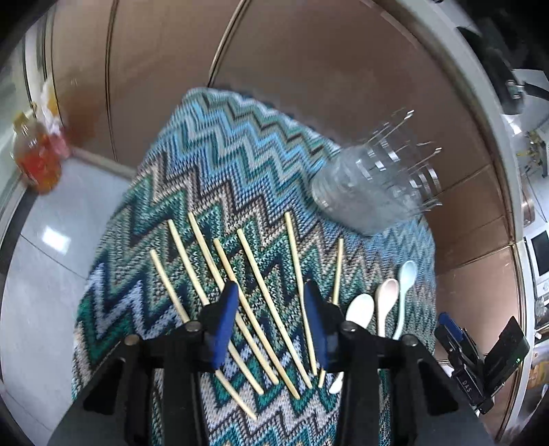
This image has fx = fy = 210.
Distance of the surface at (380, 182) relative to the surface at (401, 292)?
Measured in 3D, the distance from the surface at (401, 292) to the surface at (380, 182) is 210 millimeters.
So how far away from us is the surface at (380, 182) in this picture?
The range from the camera to the surface at (380, 182) is 211 millimeters.
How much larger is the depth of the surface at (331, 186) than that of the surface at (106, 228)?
The camera's distance to the surface at (331, 186) is greater than its distance to the surface at (106, 228) by 95 millimeters.
